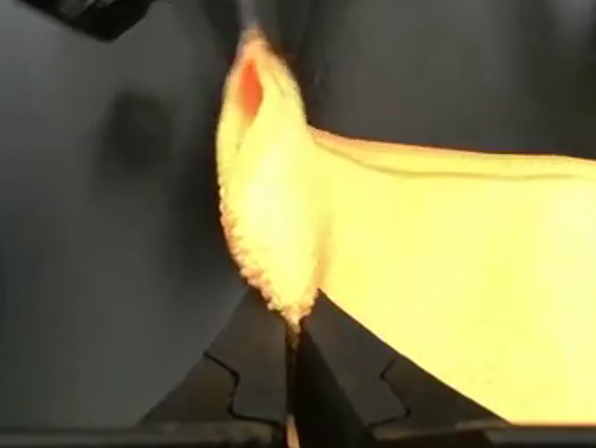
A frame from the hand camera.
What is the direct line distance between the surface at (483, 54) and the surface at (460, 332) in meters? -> Estimated: 0.151m.
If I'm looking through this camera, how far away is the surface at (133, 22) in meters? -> The camera is 0.258m from the surface at (133, 22).
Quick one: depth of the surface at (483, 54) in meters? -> I'd estimate 0.273m.
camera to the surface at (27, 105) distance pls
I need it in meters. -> Somewhere near 0.260m.
